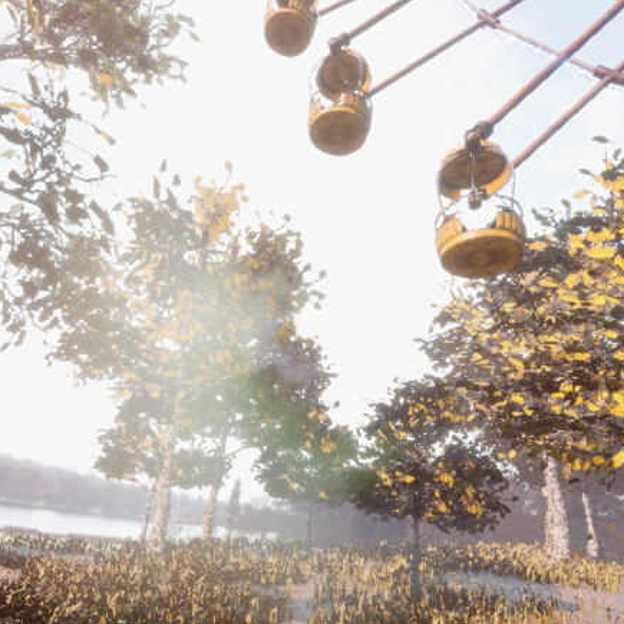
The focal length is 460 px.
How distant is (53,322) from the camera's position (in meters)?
33.0

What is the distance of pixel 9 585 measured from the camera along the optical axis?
14103 millimetres

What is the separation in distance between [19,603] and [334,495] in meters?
23.8

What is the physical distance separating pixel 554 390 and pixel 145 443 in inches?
1187

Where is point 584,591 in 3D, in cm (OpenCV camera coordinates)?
(1850, 1918, 3230)

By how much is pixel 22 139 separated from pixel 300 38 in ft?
33.0

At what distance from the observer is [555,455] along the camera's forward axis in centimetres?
2004

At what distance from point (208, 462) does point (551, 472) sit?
37.8 m

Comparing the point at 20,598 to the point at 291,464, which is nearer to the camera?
the point at 20,598

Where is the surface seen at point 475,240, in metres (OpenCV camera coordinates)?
(3.15, -1.38, 9.19)

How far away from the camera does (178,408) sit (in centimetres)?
3700

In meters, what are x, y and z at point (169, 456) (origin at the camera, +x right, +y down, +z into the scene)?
(-11.22, 11.39, 35.12)

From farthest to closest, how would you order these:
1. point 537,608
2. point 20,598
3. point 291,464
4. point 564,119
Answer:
1. point 291,464
2. point 537,608
3. point 20,598
4. point 564,119

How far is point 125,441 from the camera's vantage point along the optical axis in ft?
119

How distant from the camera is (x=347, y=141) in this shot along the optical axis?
12982 millimetres

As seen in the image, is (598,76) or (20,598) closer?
(598,76)

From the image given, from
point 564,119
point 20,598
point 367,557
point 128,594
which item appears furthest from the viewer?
point 367,557

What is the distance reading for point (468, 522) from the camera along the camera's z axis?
24830 mm

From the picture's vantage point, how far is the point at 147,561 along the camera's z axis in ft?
94.9

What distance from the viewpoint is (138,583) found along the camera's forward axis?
22.9m

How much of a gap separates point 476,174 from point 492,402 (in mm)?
12170

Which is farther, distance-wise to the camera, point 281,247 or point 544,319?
point 281,247

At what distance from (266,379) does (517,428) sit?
22804 mm
